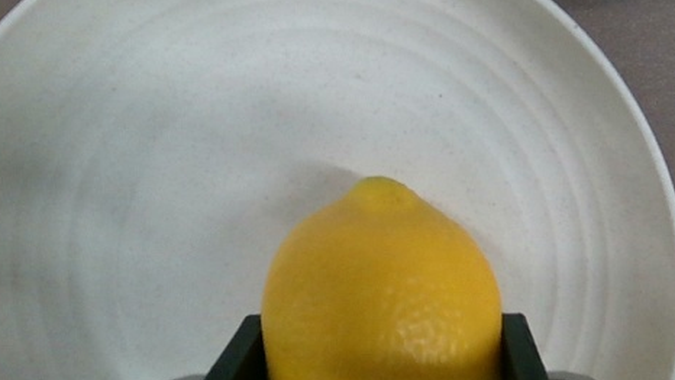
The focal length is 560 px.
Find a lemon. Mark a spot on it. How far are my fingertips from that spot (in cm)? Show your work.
Where the fingertips would meet: pixel (385, 337), depth ≈ 16.4 cm
Lemon: pixel (381, 308), depth ≈ 12.4 cm
Forward = object depth - fingertip depth = 12.4 - 16.4 = -4.0 cm
Right of the fingertips ≈ 0.2 cm
Down from the fingertips ≈ -2.1 cm
Total distance = √(forward² + right² + down²) = √((-4.0)² + 0.2² + (-2.1)²) = 4.5 cm
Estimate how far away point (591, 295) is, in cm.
17.0
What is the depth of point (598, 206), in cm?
16.7
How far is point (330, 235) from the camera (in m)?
0.138
